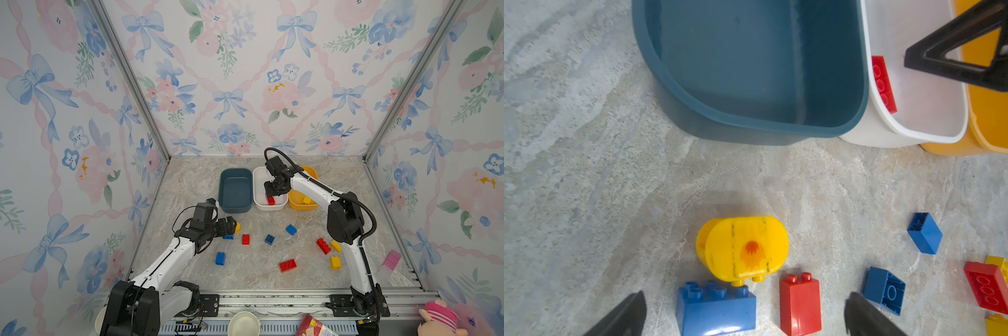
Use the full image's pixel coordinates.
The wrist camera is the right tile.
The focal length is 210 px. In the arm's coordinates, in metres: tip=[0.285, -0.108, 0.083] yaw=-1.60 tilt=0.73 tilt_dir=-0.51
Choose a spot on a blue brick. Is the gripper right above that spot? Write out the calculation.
Blue brick: at (717, 312)
Going straight down, the gripper lands at: (715, 279)
Gap right in the picture ≈ 0.002 m
Gap up in the picture ≈ -0.018 m
Picture right, in the arm's axes = (cos(yaw), sin(yaw)) = (cos(-1.60), sin(-1.60)) = (-0.029, -1.000)
Picture up, in the arm's axes = (-sin(yaw), cos(yaw)) = (1.000, -0.029)
Move = gap right × picture right + gap up × picture up = 0.002 × (-0.029, -1.000) + (-0.018) × (1.000, -0.029) = (-0.018, -0.001) m
Target = tip + move = (0.285, -0.108) + (-0.018, -0.001) = (0.267, -0.109) m
Length of the move = √((-0.018)² + (-0.001)²) = 0.018 m
Lined up (within 0.02 m)? 0.018 < 0.02, so yes
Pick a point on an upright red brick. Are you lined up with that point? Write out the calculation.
Upright red brick: at (801, 305)
Going straight down, the gripper lands at: (715, 279)
Gap right in the picture ≈ 0.079 m
Gap up in the picture ≈ -0.031 m
Picture right, in the arm's axes = (cos(yaw), sin(yaw)) = (cos(-1.60), sin(-1.60)) = (-0.029, -1.000)
Picture up, in the arm's axes = (-sin(yaw), cos(yaw)) = (1.000, -0.029)
Move = gap right × picture right + gap up × picture up = 0.079 × (-0.029, -1.000) + (-0.031) × (1.000, -0.029) = (-0.033, -0.078) m
Target = tip + move = (0.285, -0.108) + (-0.033, -0.078) = (0.252, -0.186) m
Length of the move = √((-0.033)² + (-0.078)²) = 0.085 m
Lined up (within 0.02 m)? 0.085 ≥ 0.02, so no
